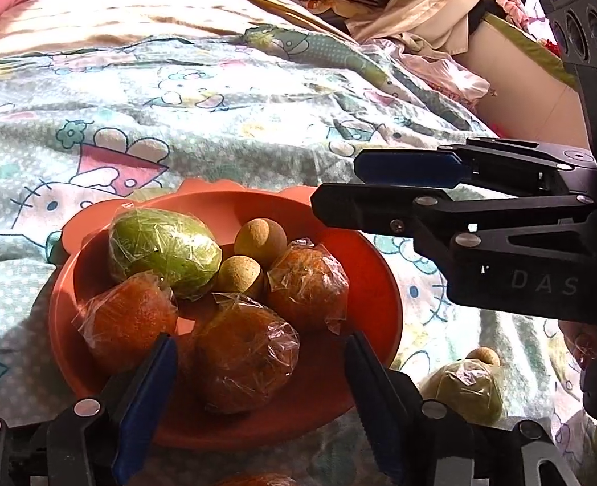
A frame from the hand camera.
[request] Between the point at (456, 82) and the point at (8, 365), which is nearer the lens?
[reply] The point at (8, 365) is in front.
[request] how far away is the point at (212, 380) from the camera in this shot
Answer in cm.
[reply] Roughly 11.1 centimeters.
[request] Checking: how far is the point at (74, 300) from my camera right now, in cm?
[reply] Somewhere near 13.0 centimeters.
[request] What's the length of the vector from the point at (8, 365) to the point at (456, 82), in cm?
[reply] It's about 143.1 centimeters.
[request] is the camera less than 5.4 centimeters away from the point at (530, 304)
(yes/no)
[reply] no
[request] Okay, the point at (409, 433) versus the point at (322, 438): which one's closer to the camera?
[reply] The point at (409, 433) is closer to the camera.
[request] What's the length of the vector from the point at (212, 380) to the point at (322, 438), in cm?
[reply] ~5.5 centimeters
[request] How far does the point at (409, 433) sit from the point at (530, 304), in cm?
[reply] Straight line: 4.6 centimeters.
